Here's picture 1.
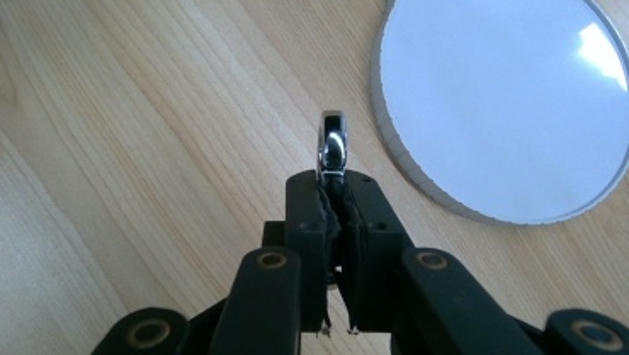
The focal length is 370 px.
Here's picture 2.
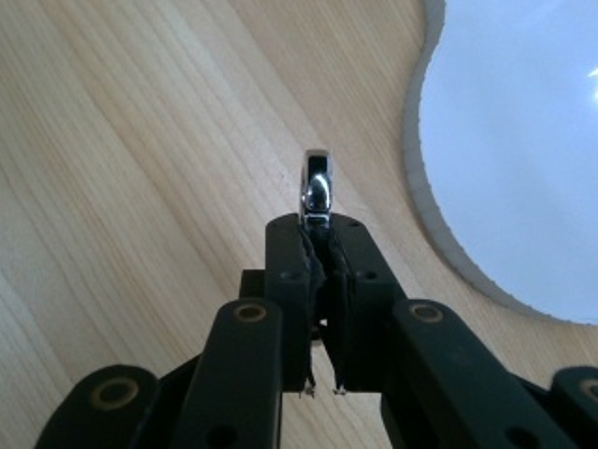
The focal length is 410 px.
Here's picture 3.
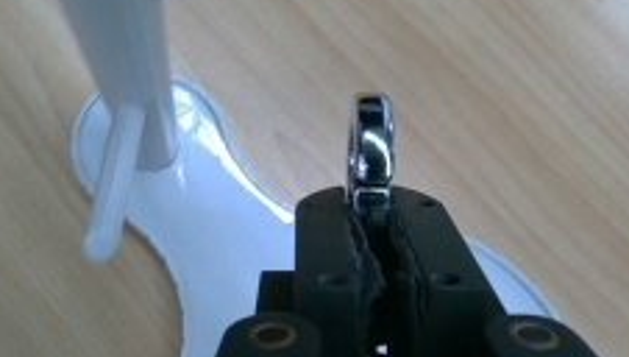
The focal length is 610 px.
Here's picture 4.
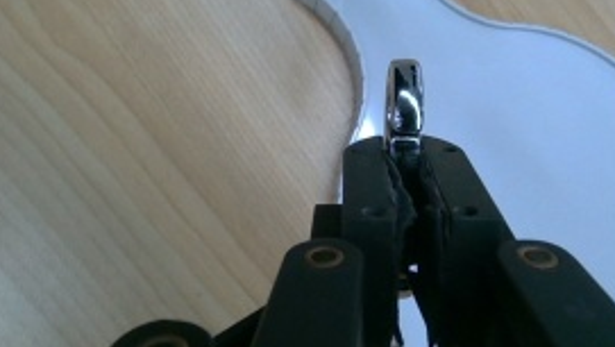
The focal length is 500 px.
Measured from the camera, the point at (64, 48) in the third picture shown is 25 cm away.
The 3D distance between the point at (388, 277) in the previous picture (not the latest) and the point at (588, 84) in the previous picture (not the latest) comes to 23 cm.
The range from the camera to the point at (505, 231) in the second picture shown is 18 cm.
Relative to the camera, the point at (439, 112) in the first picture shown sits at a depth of 21 cm.
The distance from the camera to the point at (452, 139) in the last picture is 21 cm.
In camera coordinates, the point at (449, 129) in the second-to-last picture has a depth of 27 cm.
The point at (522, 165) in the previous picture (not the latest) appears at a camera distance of 27 cm.
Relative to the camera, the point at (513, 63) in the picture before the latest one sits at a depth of 28 cm.
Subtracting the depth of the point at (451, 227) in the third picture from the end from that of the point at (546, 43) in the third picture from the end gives 3 cm.
